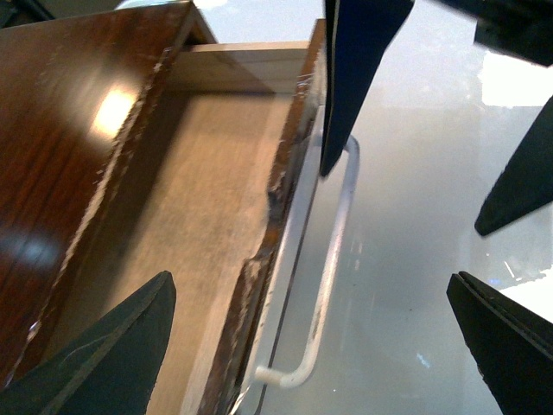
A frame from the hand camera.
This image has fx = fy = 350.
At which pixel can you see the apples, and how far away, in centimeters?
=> Not in the image.
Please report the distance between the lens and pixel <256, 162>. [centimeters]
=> About 27.1 cm.
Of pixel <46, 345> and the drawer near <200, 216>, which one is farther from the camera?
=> The drawer near <200, 216>.
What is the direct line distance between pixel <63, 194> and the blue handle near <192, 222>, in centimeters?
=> Can't see any blue handle.
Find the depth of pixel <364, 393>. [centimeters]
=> About 31.2 cm.
